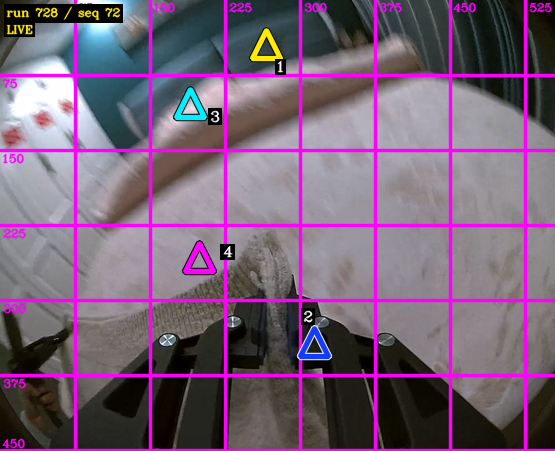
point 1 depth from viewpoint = 121.3 centimetres.
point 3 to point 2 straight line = 169.0 centimetres.
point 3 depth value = 130.7 centimetres.
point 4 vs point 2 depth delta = 30.2 centimetres.
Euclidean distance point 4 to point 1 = 168.1 centimetres.
